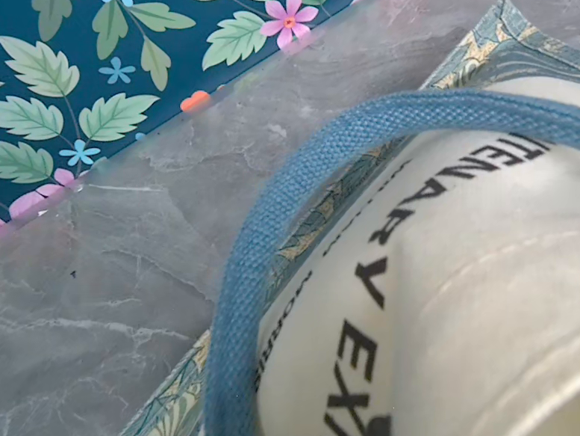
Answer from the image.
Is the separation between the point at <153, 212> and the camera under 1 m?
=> yes
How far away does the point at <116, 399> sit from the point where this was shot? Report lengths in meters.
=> approx. 0.445 m
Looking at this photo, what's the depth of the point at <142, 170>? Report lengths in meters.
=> approx. 0.552 m
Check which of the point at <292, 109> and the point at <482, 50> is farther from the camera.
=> the point at <292, 109>
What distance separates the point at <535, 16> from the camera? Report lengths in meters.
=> approx. 0.404 m
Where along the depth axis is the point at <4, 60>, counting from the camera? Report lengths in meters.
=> approx. 0.497 m
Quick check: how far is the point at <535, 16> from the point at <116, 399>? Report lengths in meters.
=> approx. 0.458 m
